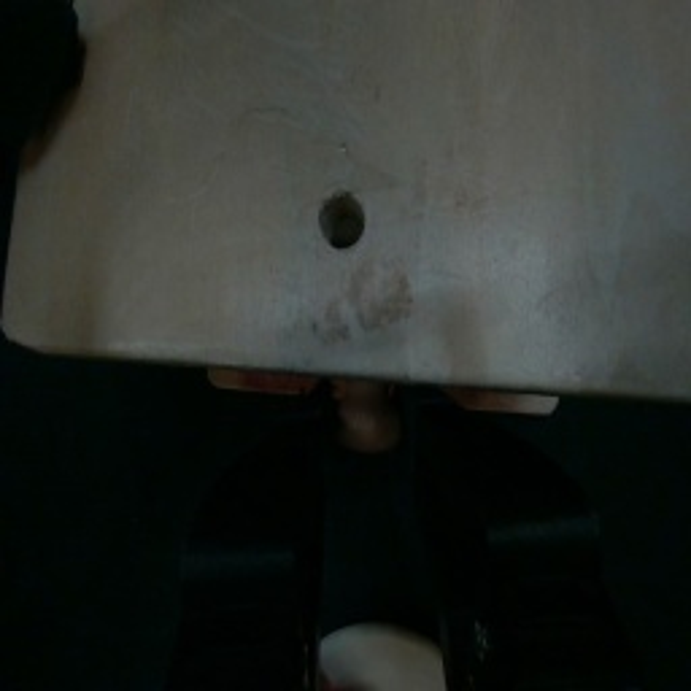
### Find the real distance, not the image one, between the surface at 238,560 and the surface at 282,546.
about 0.3 in

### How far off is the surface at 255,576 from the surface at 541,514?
about 1.9 in

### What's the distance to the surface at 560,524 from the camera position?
about 2.8 in

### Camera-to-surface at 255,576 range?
about 2.8 in

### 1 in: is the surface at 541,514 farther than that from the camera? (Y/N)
Y

